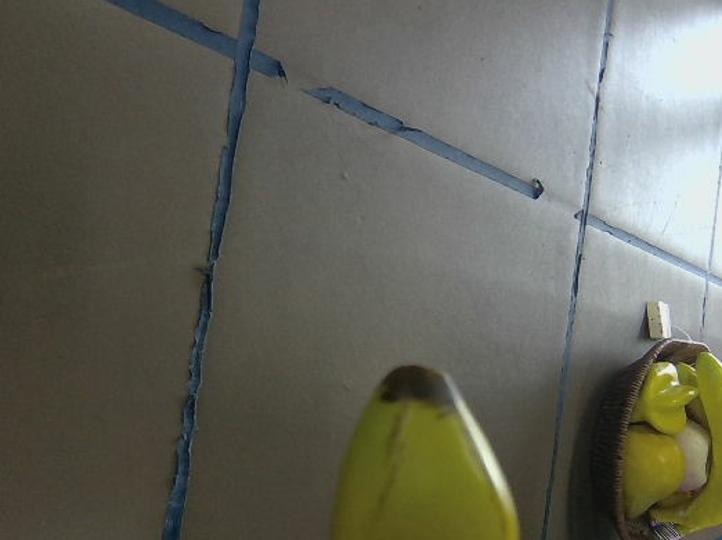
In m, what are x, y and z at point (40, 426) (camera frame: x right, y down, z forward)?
(-0.130, 0.063, 0.256)

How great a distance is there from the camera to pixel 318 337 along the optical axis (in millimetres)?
366

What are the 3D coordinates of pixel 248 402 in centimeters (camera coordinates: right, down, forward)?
(-5.9, 6.9, 33.1)

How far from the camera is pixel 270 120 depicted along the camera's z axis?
1.095ft

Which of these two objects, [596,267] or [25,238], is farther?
[596,267]

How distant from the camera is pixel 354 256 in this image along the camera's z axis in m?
0.384

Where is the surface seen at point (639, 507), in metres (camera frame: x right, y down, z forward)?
(0.268, 0.229, 0.617)

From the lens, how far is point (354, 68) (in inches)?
14.82

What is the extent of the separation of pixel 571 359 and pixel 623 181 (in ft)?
0.648

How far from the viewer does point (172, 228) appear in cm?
29.5

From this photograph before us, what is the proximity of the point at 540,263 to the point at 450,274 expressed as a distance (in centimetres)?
12.7

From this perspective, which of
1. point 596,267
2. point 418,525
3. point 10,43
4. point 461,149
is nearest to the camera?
point 418,525

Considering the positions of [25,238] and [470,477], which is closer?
[470,477]

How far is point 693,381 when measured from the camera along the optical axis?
667 mm

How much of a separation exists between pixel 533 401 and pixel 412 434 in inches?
18.58

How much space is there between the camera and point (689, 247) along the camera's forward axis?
0.827m

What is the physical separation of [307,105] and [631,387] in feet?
1.414

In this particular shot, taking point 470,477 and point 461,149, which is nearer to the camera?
point 470,477

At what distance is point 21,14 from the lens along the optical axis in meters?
0.245

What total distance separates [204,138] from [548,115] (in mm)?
337

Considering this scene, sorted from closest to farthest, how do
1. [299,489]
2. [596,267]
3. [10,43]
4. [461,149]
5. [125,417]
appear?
[10,43] < [125,417] < [299,489] < [461,149] < [596,267]

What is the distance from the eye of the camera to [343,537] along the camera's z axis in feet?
0.365

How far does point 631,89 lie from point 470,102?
0.945 ft
